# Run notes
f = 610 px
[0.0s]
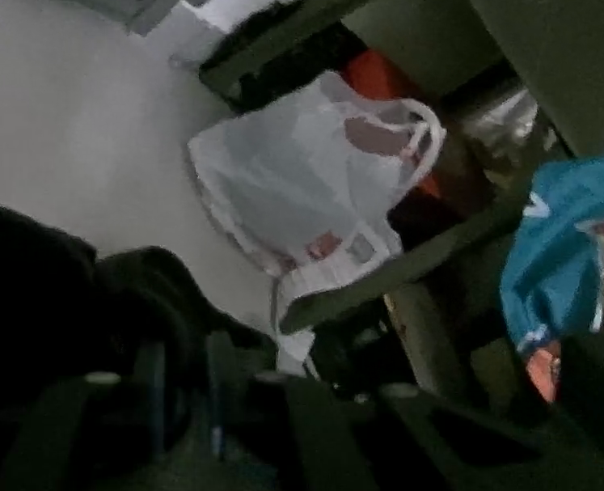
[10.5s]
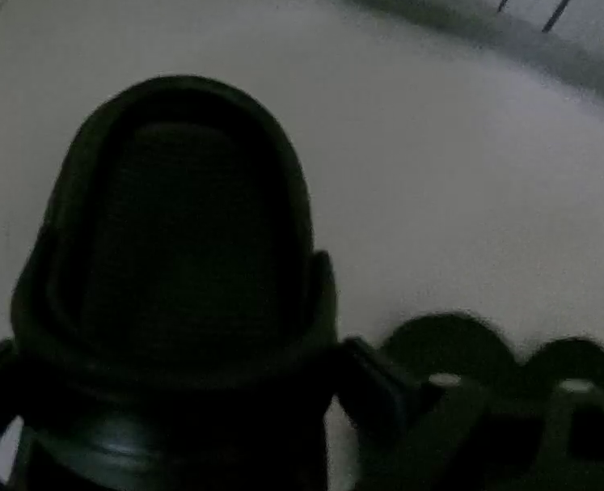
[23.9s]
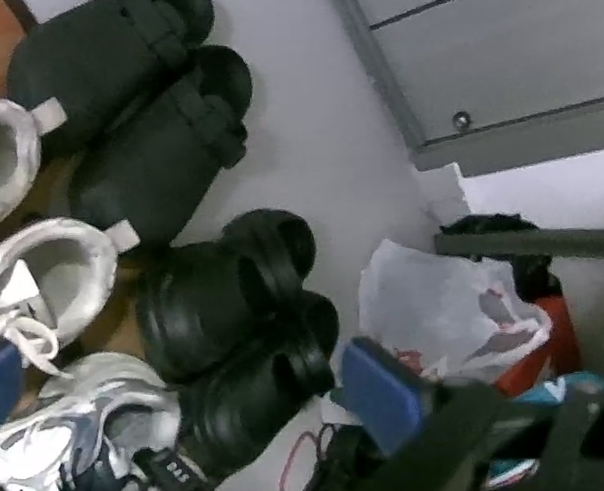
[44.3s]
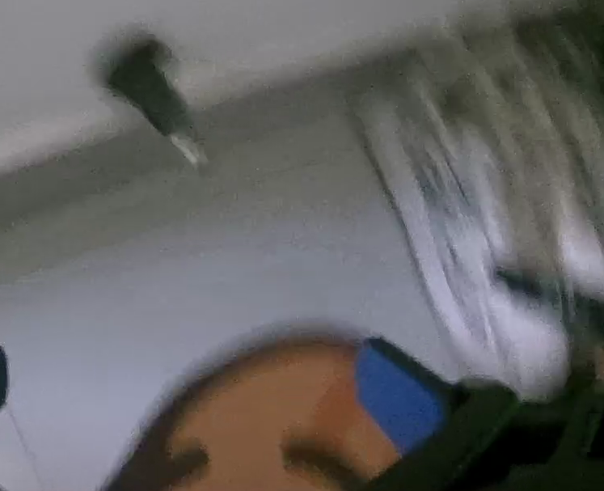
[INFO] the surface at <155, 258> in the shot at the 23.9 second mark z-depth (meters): 0.55
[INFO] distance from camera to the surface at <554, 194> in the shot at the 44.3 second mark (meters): 0.45
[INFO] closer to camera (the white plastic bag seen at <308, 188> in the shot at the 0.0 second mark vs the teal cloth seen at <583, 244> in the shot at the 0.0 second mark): teal cloth
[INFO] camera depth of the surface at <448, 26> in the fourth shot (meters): 0.49
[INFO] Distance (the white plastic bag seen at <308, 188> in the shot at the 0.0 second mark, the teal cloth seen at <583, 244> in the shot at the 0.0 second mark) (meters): 0.29
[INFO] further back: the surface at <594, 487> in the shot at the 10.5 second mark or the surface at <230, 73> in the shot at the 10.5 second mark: surface at <230, 73> in the shot at the 10.5 second mark
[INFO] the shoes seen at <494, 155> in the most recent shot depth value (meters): 0.43
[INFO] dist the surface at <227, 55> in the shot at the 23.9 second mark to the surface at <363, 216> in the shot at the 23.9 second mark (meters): 0.33
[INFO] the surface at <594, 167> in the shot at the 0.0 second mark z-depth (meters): 0.50
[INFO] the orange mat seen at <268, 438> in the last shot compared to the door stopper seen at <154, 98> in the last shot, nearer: door stopper
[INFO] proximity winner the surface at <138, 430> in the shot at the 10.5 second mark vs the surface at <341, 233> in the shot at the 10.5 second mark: surface at <138, 430> in the shot at the 10.5 second mark
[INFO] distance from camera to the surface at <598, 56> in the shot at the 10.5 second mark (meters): 0.52
